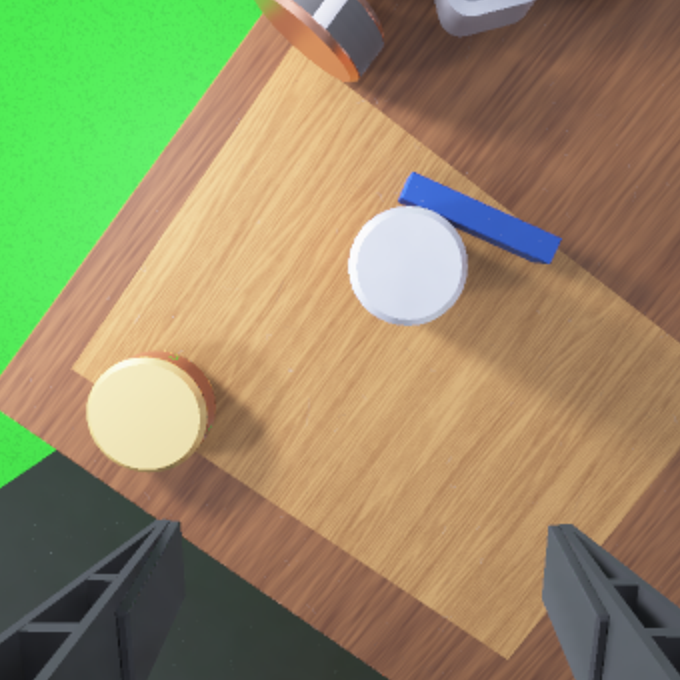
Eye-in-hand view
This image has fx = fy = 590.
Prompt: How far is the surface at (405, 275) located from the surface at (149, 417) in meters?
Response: 0.221m.

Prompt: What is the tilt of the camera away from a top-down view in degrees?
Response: 9 deg.

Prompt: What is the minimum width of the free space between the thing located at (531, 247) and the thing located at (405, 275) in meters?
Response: 0.007m.

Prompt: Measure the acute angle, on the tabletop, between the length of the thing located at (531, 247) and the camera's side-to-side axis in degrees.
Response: 23 deg.

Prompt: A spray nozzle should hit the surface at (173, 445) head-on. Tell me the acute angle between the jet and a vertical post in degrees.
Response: 0 deg.

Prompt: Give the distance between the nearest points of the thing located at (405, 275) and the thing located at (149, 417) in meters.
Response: 0.134m.

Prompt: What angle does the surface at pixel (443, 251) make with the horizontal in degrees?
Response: 0 deg.

